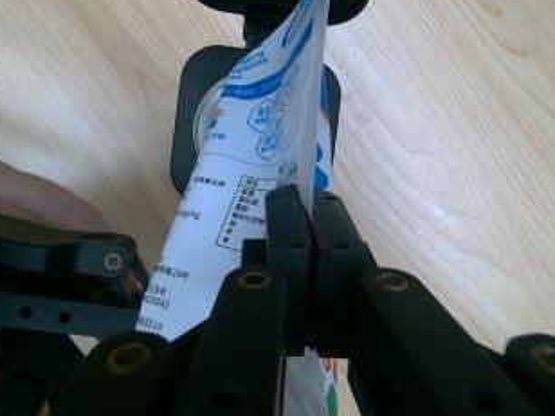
Prompt: How much deeper does the spot at (339, 141) sit in the image than the spot at (271, 177)? I need it in millimeters. Say it as you would aloud.
Response: one hundred thirty-two millimetres

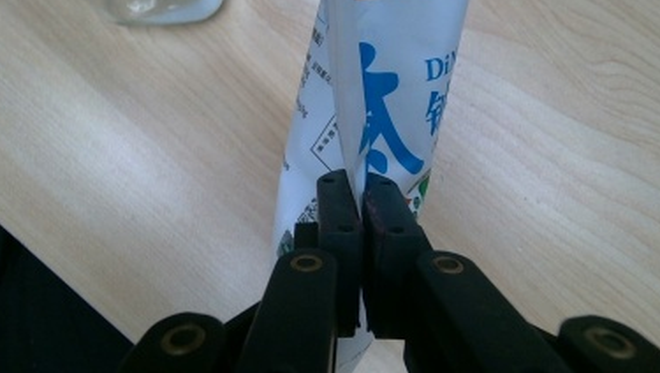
Prompt: How much deeper does the spot at (173, 252) sit in the image than the spot at (358, 153)? I need it in millimeters. Say it as you would aloud.
Response: one hundred nine millimetres

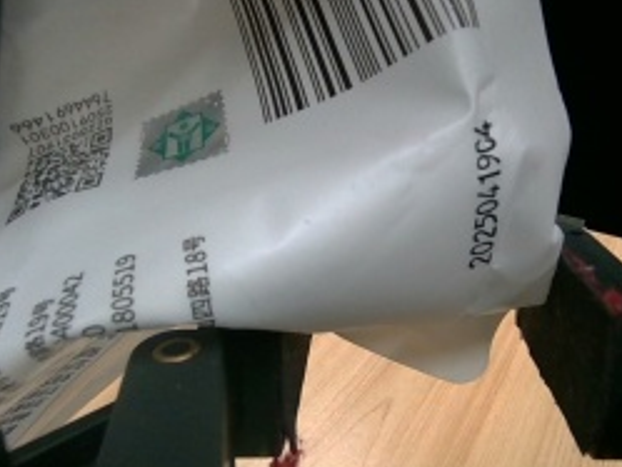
Prompt: How much deeper does the spot at (458, 448) sit in the image than the spot at (325, 268)? I need it in millimeters. Say it as you would aloud.
Response: one hundred fifty-one millimetres

